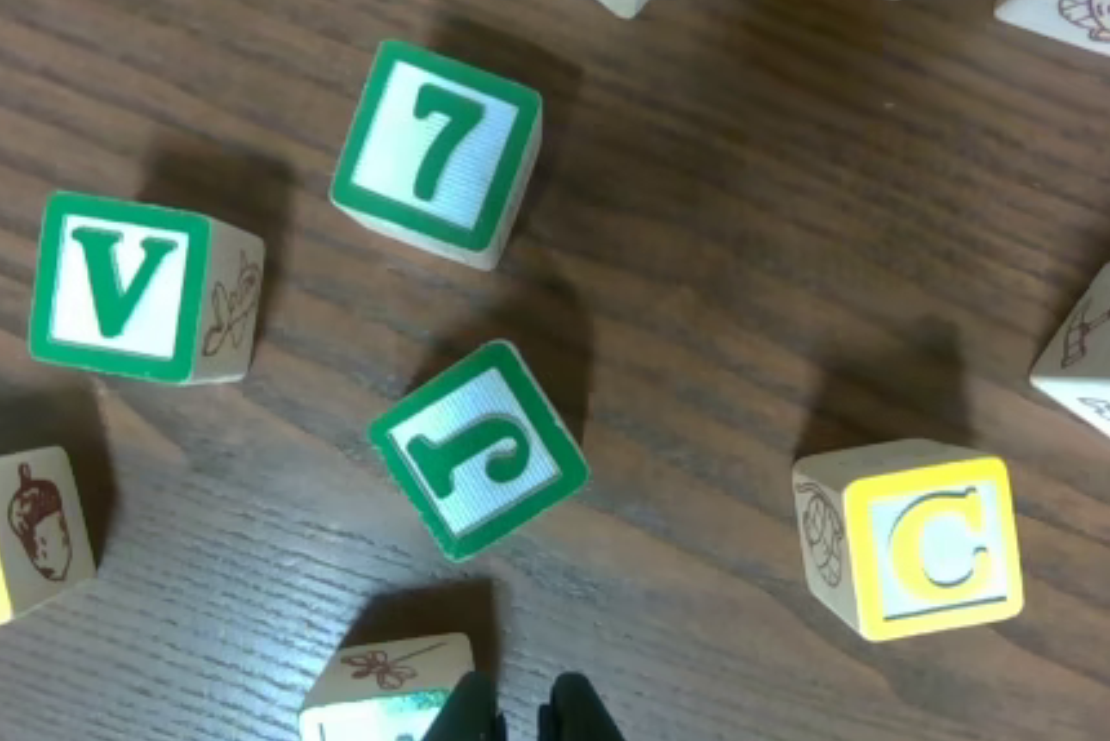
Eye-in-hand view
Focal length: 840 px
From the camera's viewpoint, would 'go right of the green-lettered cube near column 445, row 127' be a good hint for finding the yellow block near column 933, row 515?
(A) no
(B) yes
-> (B) yes
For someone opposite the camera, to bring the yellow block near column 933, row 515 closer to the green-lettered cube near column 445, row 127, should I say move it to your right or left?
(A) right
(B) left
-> (A) right
